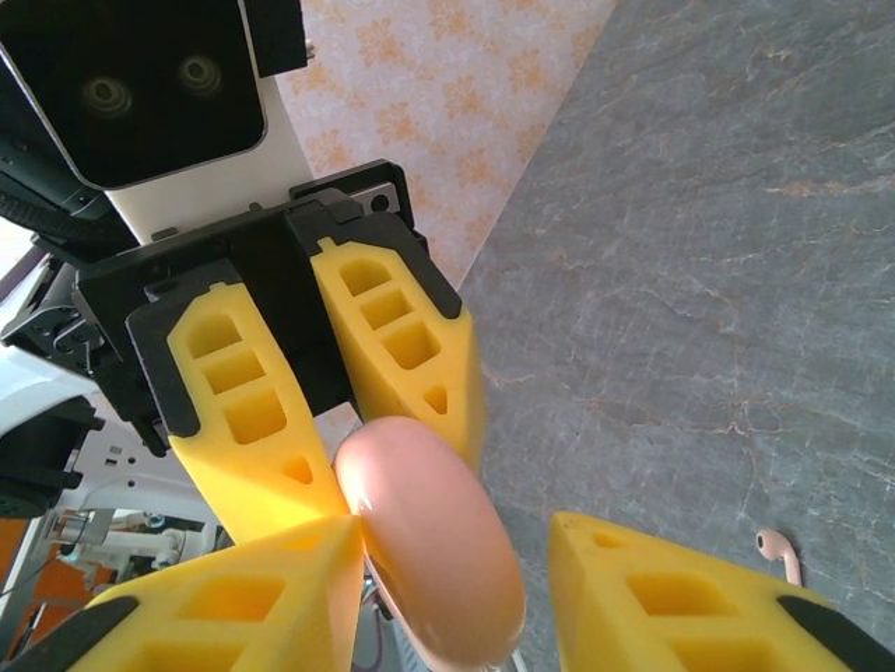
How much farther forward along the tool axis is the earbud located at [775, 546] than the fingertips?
roughly 13.9 cm
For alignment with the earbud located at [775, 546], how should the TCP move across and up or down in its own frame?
17.0 cm right, 15.5 cm down
